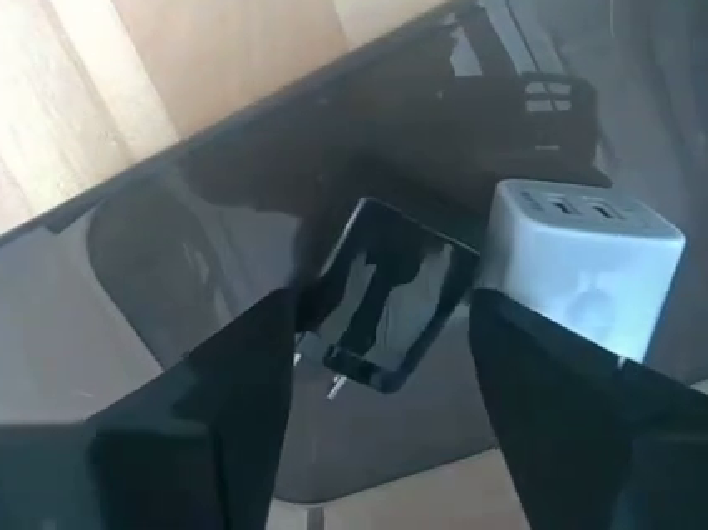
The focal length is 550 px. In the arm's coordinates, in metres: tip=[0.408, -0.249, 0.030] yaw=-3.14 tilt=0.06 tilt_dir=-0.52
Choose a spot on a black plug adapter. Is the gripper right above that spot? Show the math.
Black plug adapter: pixel (384, 313)
Going straight down, the gripper lands at: (372, 311)
Gap right in the picture ≈ 0.002 m
Gap up in the picture ≈ -0.001 m
Picture right, in the arm's axes = (cos(yaw), sin(yaw)) = (cos(-3.14), sin(-3.14)) = (-1.000, -0.002)
Picture up, in the arm's axes = (-sin(yaw), cos(yaw)) = (0.002, -1.000)
Move = gap right * picture right + gap up * picture up = 0.002 * (-1.000, -0.002) + (-0.001) * (0.002, -1.000) = (-0.002, 0.001) m
Target = tip + move = (0.408, -0.249) + (-0.002, 0.001) = (0.406, -0.248) m
Length of the move = sqrt((-0.002)^2 + 0.001^2) = 0.002 m
Lined up (within 0.02 m)? 0.002 < 0.02, so yes
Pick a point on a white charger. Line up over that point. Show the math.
White charger: pixel (585, 265)
Going straight down, the gripper lands at: (372, 311)
Gap right in the picture ≈ 0.039 m
Gap up in the picture ≈ 0.014 m
Picture right, in the arm's axes = (cos(yaw), sin(yaw)) = (cos(-3.14), sin(-3.14)) = (-1.000, -0.002)
Picture up, in the arm's axes = (-sin(yaw), cos(yaw)) = (0.002, -1.000)
Move = gap right * picture right + gap up * picture up = 0.039 * (-1.000, -0.002) + 0.014 * (0.002, -1.000) = (-0.039, -0.014) m
Target = tip + move = (0.408, -0.249) + (-0.039, -0.014) = (0.369, -0.263) m
Length of the move = sqrt((-0.039)^2 + (-0.014)^2) = 0.041 m
Lined up to begin with (within 0.02 m)? 0.041 >= 0.02, so no
